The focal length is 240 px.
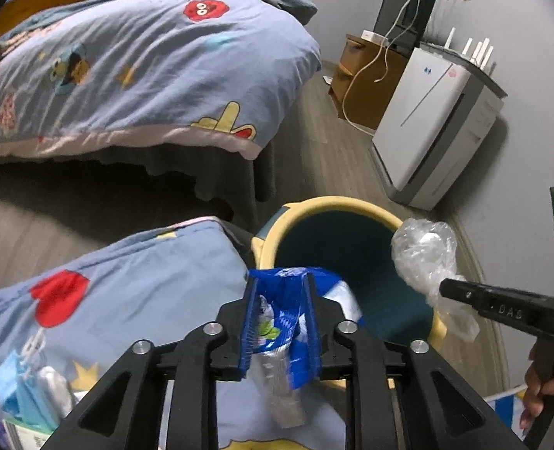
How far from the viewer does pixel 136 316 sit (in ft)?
0.66

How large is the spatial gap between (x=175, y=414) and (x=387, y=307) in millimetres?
405

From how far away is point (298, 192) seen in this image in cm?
73.5

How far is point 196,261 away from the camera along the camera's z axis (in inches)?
9.93

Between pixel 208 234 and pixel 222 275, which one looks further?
pixel 208 234

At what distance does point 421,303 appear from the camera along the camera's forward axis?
0.29 metres

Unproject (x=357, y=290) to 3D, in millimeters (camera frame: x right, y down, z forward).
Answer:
(156, 127, 435)

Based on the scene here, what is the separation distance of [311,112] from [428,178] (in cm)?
74.4

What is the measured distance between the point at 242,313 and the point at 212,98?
0.829 feet

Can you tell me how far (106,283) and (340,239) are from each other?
0.34 metres

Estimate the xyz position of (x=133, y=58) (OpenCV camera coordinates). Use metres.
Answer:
(-0.243, -0.278, 0.271)

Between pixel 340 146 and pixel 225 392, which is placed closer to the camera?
pixel 225 392

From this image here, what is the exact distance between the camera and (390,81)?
38.93 inches

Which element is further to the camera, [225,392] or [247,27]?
[247,27]

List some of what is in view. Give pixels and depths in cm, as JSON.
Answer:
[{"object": "bed", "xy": [136, 65], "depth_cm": 27.5}, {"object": "white appliance", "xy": [430, 124], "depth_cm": 60.3}, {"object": "blue wipes pack", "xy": [283, 309], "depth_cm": 11.8}, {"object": "bag", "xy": [424, 253], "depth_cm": 19.7}]

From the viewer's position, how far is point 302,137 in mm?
977

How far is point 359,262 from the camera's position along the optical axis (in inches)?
15.74

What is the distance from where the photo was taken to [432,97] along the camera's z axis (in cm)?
58.2
